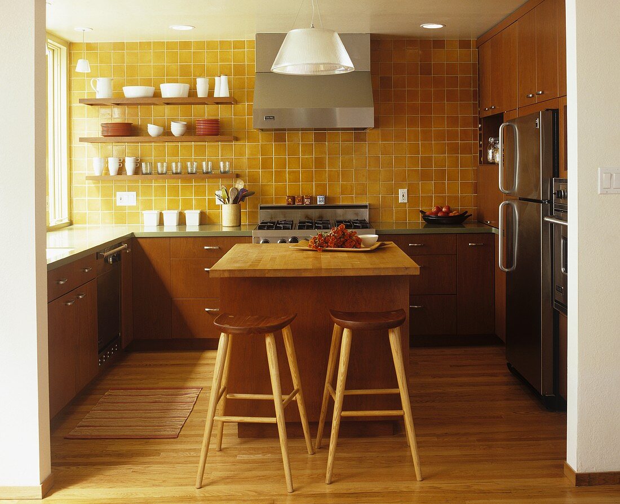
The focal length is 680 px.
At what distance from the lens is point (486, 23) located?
193 inches

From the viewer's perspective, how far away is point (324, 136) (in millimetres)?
5449

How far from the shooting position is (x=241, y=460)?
300cm

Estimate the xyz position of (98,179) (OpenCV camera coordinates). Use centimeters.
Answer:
(-162, -56, 522)

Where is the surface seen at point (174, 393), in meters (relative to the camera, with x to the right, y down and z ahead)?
(-0.79, 0.83, 3.96)

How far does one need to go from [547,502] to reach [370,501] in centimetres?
67

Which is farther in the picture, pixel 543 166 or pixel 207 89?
pixel 207 89

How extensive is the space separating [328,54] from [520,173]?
5.20ft

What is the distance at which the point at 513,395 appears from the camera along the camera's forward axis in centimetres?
388

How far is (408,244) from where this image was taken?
4941 millimetres

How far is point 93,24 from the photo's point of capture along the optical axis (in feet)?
15.7

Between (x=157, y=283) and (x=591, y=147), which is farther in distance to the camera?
(x=157, y=283)

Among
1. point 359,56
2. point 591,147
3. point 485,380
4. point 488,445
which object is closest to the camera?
point 591,147

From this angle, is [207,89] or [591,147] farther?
[207,89]

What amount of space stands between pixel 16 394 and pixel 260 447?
110 centimetres

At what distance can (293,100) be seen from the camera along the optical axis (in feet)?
16.3

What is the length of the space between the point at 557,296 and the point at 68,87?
3.96m

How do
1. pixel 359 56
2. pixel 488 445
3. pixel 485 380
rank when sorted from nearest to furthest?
pixel 488 445 → pixel 485 380 → pixel 359 56

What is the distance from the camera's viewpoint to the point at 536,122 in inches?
145

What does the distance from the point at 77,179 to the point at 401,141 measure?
8.61ft

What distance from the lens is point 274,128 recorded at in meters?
5.07

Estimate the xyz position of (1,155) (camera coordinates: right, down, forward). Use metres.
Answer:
(-1.18, -0.37, 2.59)

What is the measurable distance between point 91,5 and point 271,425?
2.86m
